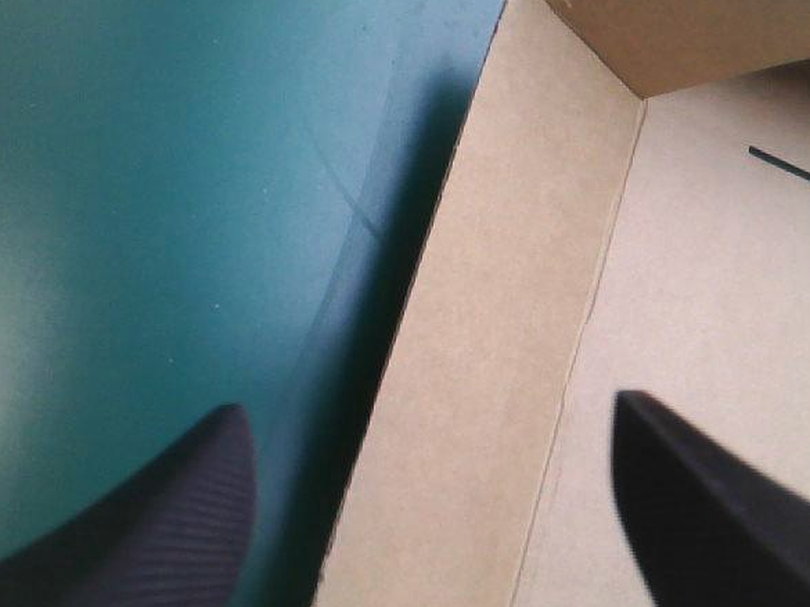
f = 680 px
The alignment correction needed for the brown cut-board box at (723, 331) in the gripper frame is 13.9 cm right and 7.0 cm down.
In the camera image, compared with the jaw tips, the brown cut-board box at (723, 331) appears higher.
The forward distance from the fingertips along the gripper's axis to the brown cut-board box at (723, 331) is 18.7 cm.
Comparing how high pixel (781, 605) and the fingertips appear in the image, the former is lower.
